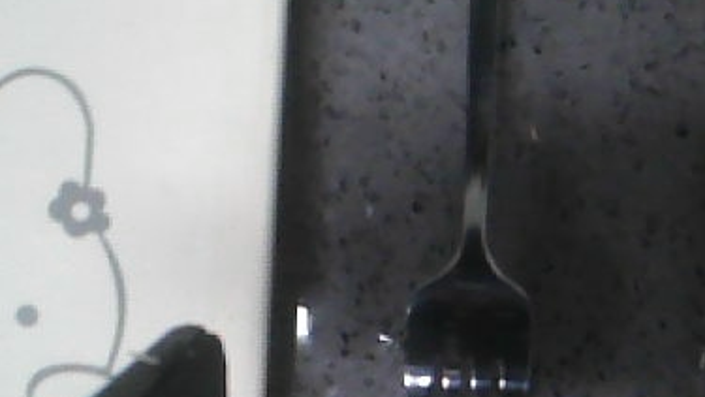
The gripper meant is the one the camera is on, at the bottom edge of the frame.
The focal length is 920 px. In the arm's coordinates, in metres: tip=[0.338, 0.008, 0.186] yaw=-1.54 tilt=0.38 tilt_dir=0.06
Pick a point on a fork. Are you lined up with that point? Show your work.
Fork: pixel (469, 333)
Where the gripper would land: (486, 299)
Offset right in the picture ≈ -0.003 m
Offset up in the picture ≈ -0.007 m
Picture right, in the arm's axes = (cos(yaw), sin(yaw)) = (cos(-1.54), sin(-1.54)) = (0.031, -1.000)
Picture up, in the arm's axes = (-sin(yaw), cos(yaw)) = (1.000, 0.031)
Move = offset right · picture right + offset up · picture up = -0.003 · (0.031, -1.000) + (-0.007) · (1.000, 0.031) = (-0.007, 0.003) m
Goal = tip + move = (0.338, 0.008) + (-0.007, 0.003) = (0.331, 0.011) m
Distance to move = √((-0.007)² + 0.003²) = 0.008 m
Lined up (within 0.02 m)? 0.008 < 0.02, so yes
